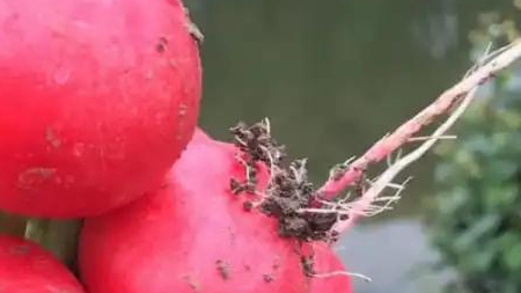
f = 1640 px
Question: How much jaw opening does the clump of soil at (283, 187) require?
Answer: Around 8mm

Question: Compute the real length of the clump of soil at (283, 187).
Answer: Around 19mm

